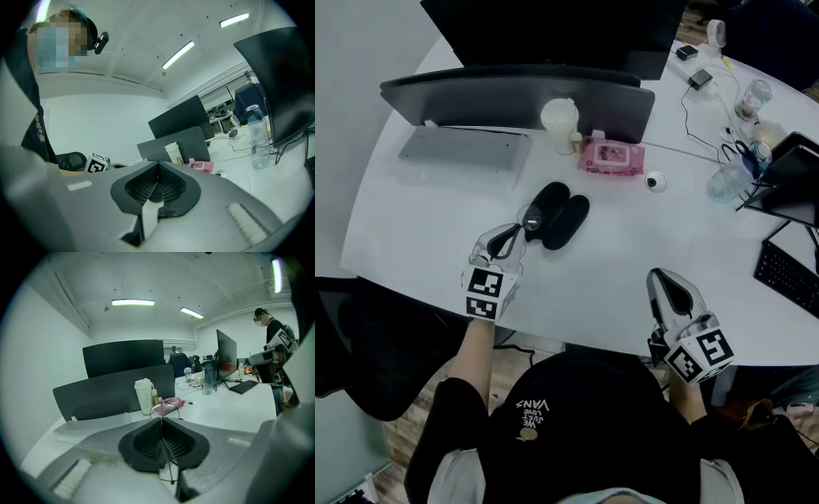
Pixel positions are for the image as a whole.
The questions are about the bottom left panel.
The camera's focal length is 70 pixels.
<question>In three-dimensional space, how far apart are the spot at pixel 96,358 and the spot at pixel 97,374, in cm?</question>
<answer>10.9 cm</answer>
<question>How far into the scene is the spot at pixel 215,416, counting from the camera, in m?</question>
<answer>0.285 m</answer>
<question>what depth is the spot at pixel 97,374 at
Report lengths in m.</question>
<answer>0.432 m</answer>
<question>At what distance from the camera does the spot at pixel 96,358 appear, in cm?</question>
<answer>40.7 cm</answer>
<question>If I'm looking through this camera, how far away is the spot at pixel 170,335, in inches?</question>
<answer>118.4 in</answer>
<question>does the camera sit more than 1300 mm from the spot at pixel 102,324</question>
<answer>yes</answer>
